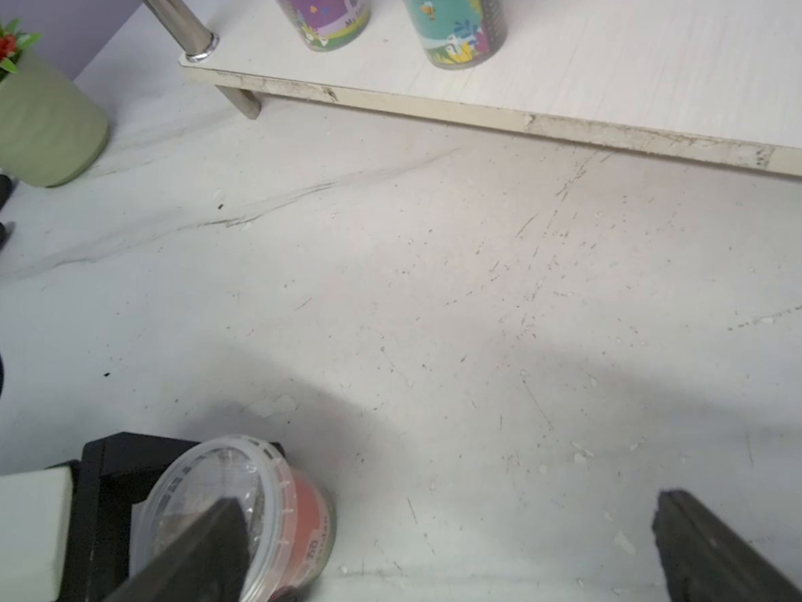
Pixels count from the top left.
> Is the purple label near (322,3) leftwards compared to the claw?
yes
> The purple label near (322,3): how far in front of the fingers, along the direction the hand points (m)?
About 0.270 m along the axis.
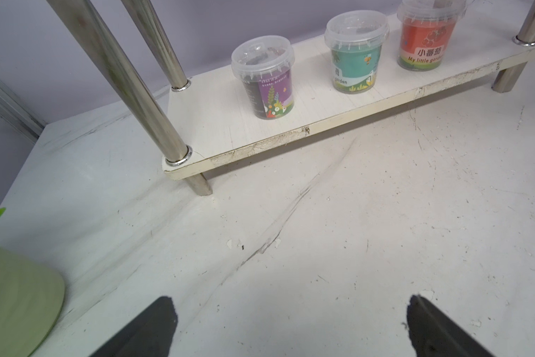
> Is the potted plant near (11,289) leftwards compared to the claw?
yes
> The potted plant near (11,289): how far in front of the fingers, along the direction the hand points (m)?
About 0.082 m along the axis.
